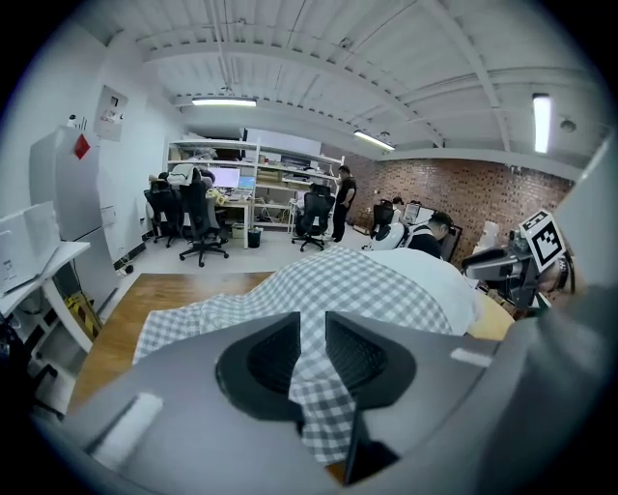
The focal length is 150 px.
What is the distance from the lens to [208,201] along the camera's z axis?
1.496 metres

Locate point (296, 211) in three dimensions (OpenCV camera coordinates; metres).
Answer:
(-0.309, -0.651, 2.908)

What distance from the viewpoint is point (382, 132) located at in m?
2.579

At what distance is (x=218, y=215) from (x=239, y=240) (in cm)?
90.9

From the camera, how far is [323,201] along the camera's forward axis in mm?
2331

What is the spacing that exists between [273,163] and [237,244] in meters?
1.943

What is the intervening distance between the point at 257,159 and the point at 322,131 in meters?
1.991

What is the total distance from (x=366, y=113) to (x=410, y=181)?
2.194m

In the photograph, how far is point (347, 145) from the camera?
383.5cm

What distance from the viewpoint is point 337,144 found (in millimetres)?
3745

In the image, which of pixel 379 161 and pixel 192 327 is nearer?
pixel 192 327

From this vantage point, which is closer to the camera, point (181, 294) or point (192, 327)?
point (192, 327)

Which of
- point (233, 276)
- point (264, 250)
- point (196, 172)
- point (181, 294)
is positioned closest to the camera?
point (181, 294)

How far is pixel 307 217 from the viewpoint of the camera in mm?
2426

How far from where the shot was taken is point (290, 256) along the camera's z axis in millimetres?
2311

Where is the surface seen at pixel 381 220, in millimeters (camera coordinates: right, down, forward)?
(1347, -438, 2671)

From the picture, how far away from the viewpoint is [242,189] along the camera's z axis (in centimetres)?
235.1
